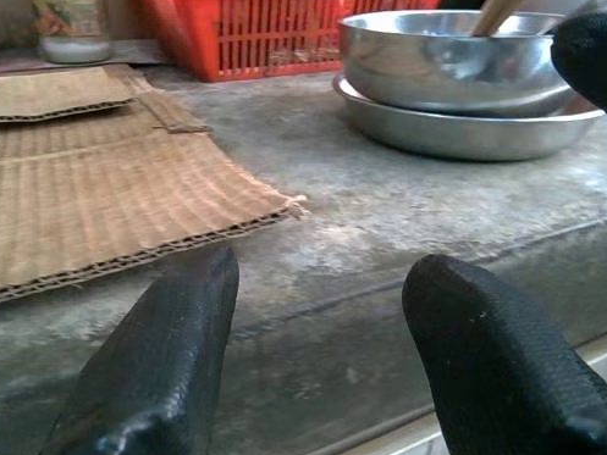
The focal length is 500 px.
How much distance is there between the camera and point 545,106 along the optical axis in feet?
0.84

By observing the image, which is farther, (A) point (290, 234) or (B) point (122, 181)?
(B) point (122, 181)

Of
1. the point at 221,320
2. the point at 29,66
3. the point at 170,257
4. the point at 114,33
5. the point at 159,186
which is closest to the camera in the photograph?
the point at 221,320

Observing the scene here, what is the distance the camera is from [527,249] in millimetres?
200

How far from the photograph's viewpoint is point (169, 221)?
7.33 inches

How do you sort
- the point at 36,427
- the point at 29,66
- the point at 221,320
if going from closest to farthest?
1. the point at 221,320
2. the point at 36,427
3. the point at 29,66

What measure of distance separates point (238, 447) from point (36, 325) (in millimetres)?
81

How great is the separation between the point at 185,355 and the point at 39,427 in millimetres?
100

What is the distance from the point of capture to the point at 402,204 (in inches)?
8.87

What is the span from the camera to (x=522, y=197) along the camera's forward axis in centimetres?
23.4

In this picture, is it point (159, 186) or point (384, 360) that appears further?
point (159, 186)

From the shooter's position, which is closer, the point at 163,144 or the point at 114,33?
the point at 163,144

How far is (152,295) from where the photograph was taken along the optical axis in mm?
78

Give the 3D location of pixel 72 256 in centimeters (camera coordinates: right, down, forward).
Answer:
(-7.8, 1.0, 16.6)

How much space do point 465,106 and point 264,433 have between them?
0.18m

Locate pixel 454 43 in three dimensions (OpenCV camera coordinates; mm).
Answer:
(70, -85, 231)

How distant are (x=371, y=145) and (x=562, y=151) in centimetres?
11.0

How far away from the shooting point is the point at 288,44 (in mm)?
475

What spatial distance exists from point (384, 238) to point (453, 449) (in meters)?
0.12

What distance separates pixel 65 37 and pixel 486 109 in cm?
43.5

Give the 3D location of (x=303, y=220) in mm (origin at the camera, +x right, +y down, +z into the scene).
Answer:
(0, -3, 211)

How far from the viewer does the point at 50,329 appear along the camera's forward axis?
143 mm

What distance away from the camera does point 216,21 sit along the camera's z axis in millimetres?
426
